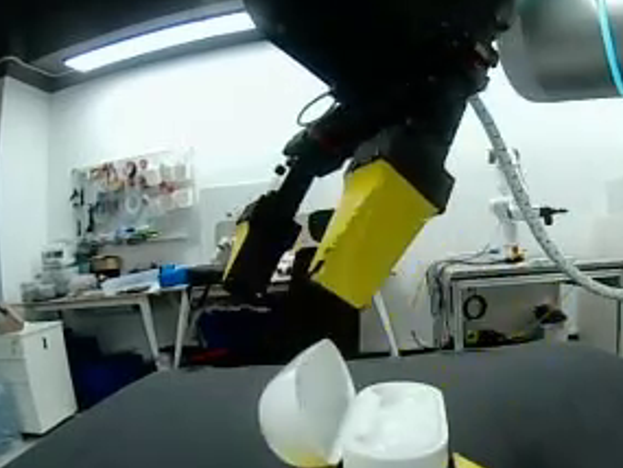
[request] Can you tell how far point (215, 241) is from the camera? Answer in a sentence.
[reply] Relative to the camera, point (215, 241) sits at a depth of 321.7 centimetres.
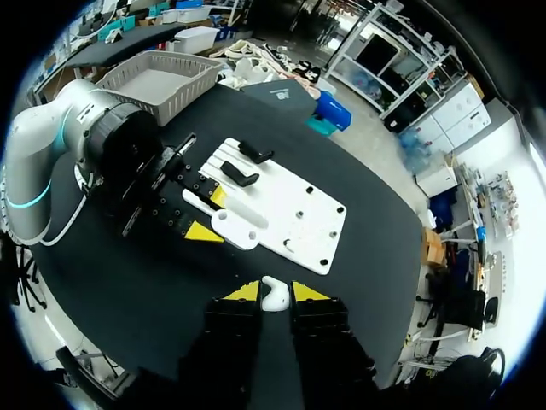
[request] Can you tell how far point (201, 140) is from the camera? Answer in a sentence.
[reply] Relative to the camera, point (201, 140) sits at a depth of 32.9 centimetres.
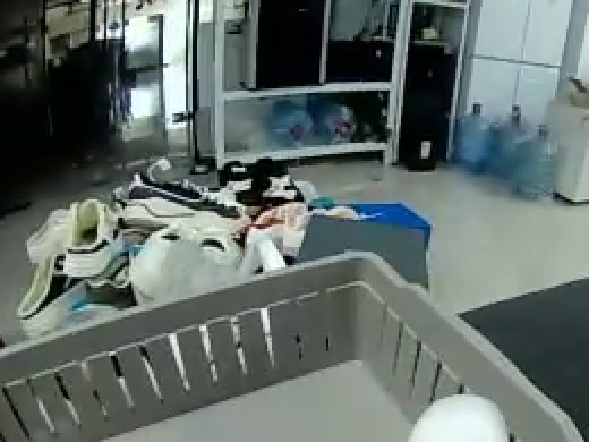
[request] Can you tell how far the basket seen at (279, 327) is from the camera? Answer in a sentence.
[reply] Relative to the camera, the basket seen at (279, 327) sits at a depth of 30.6 centimetres.
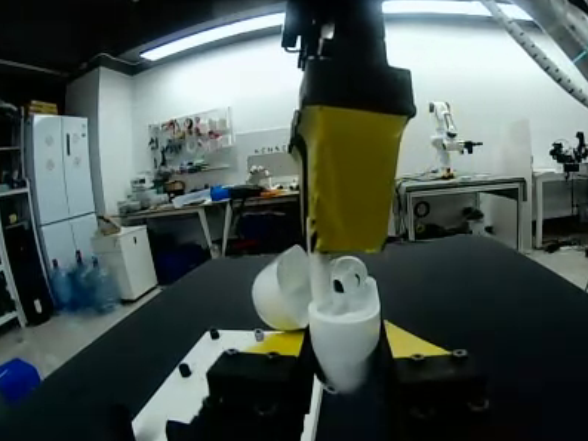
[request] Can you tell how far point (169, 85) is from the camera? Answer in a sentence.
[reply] Relative to the camera, point (169, 85) sits at a depth of 337.2 centimetres.
